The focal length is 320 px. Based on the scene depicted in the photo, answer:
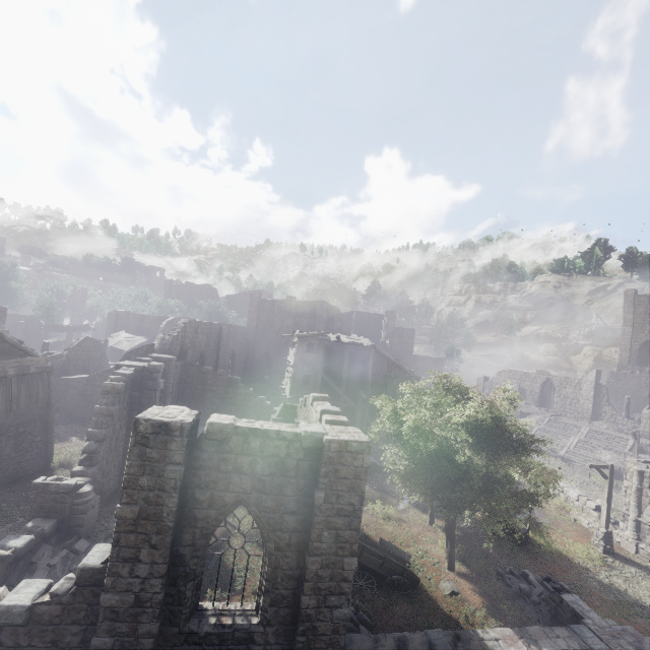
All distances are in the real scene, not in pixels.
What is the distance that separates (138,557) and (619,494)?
114ft

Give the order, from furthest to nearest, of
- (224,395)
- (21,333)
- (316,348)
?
(21,333) > (316,348) > (224,395)

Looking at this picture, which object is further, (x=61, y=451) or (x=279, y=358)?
(x=279, y=358)

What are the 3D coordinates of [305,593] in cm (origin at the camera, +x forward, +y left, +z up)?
(832, 51, -688)

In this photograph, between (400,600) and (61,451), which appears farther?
(61,451)

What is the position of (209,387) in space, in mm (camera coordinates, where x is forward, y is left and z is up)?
(26688, 9466, -5129)

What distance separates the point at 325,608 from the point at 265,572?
179cm

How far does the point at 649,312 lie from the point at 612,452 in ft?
104

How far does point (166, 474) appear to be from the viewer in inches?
307

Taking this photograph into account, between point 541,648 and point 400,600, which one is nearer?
point 541,648

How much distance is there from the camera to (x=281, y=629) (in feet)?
27.9

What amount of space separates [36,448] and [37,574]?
927 centimetres

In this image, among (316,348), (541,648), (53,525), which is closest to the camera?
(541,648)

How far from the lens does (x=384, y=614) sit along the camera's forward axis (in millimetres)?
11391

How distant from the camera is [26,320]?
43.4 metres

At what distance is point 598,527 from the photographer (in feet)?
60.2

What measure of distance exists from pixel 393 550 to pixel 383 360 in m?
18.8

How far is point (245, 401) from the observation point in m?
27.1

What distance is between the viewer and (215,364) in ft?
111

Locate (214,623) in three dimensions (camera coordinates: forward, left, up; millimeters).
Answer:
(8258, 2800, -7574)

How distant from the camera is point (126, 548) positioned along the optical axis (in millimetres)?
7633

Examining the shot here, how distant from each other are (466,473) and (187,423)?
12.9 meters

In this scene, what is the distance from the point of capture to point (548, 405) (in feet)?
138
